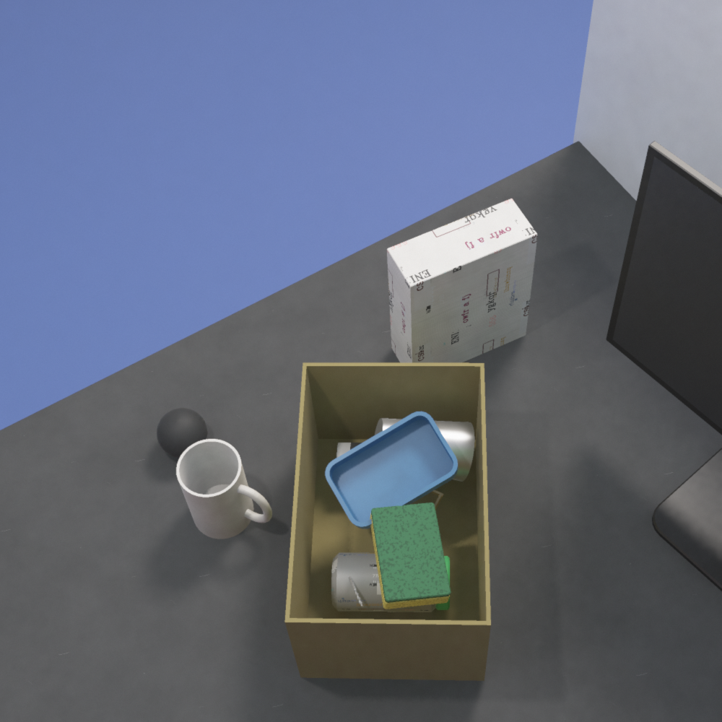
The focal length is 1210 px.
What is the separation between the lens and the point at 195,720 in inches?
51.31

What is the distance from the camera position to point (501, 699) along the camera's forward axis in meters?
1.30

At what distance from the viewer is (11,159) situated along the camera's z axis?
2.80 m

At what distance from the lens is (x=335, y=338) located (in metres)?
1.56

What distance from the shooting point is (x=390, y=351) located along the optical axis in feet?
5.07

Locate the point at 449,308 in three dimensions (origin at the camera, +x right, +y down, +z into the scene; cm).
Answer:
(10.4, -6.1, 141.6)

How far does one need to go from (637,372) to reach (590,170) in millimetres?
336

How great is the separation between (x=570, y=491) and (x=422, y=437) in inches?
8.56

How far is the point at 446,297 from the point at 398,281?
2.36 inches

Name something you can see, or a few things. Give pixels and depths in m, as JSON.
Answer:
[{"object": "box", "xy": [462, 286], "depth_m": 1.392}, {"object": "tray", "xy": [392, 468], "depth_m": 1.324}]

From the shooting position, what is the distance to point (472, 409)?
1.41 metres

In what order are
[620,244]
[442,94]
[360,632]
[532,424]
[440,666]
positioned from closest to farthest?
[360,632] < [440,666] < [532,424] < [620,244] < [442,94]

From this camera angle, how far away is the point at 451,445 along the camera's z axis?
1.34 meters

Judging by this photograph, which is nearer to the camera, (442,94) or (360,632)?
(360,632)

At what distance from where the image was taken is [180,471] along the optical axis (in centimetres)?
134.9

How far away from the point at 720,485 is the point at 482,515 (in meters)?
0.33

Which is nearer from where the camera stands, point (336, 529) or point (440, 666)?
point (440, 666)

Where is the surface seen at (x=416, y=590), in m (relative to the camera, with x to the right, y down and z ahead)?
(0.057, 0.234, 1.236)
